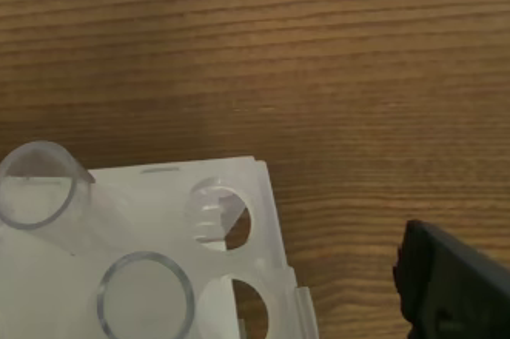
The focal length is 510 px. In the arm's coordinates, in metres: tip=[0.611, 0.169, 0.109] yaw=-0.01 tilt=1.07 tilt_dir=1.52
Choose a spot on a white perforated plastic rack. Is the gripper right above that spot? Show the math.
White perforated plastic rack: pixel (102, 293)
Going straight down, the gripper lands at: (173, 284)
Offset right in the picture ≈ -0.017 m
Offset up in the picture ≈ -0.002 m
Picture right, in the arm's axes = (cos(yaw), sin(yaw)) = (cos(-0.01), sin(-0.01)) = (1.000, -0.010)
Picture up, in the arm's axes = (-sin(yaw), cos(yaw)) = (0.010, 1.000)
Move = offset right × picture right + offset up × picture up = -0.017 × (1.000, -0.010) + (-0.002) × (0.010, 1.000) = (-0.017, -0.002) m
New position = tip + move = (0.611, 0.169) + (-0.017, -0.002) = (0.594, 0.167) m
Length of the move = √((-0.017)² + (-0.002)²) = 0.017 m
Lined up (within 0.02 m)? 0.017 < 0.02, so yes
